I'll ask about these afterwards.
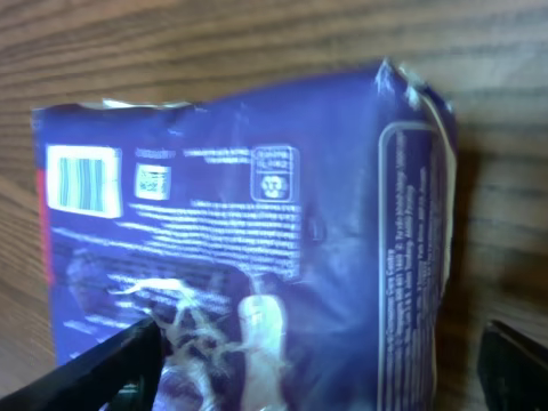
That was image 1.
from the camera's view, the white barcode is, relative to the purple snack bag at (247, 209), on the left.
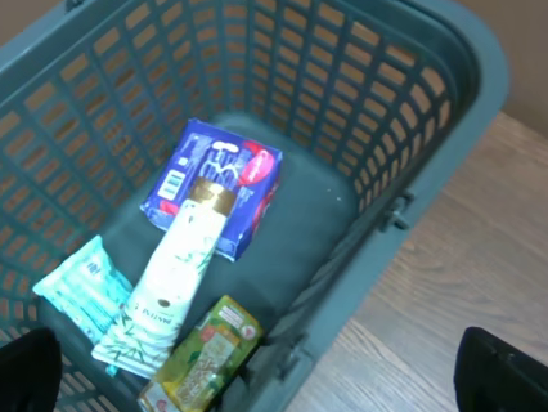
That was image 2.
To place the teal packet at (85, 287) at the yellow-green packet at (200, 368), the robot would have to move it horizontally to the right in the image.
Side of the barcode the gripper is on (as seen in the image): right
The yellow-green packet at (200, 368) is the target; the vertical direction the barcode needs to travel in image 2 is down.
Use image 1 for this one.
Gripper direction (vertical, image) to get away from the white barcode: down.
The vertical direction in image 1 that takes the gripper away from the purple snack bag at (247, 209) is down.
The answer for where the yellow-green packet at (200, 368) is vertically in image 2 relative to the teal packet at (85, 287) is down.
